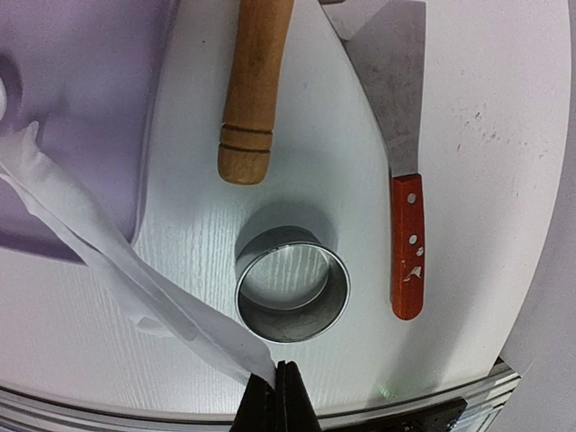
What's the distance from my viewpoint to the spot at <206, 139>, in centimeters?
17.7 cm
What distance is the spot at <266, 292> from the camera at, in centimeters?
21.4 cm
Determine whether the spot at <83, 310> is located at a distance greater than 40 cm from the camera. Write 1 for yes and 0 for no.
0
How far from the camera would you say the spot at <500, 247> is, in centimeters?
24.7 cm
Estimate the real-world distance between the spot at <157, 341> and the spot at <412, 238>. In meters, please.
0.204 m
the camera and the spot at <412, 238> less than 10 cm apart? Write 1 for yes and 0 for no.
0
